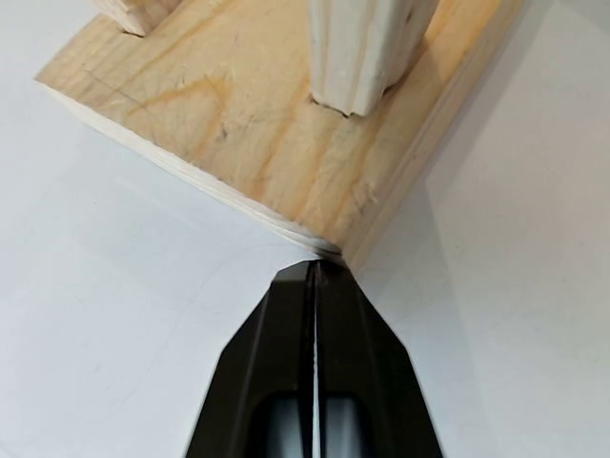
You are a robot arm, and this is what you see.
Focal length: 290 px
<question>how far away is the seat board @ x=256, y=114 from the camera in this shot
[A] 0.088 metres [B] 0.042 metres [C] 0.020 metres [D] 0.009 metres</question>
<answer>[A]</answer>
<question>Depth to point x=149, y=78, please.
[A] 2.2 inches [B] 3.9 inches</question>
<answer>[B]</answer>
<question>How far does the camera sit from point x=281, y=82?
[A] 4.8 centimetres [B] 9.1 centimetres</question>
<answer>[B]</answer>
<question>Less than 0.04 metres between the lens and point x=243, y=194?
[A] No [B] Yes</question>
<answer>[A]</answer>
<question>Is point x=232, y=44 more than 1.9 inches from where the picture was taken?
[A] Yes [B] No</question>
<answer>[A]</answer>
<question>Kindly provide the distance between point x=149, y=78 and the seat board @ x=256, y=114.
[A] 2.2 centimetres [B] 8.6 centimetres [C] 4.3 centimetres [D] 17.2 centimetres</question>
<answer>[C]</answer>
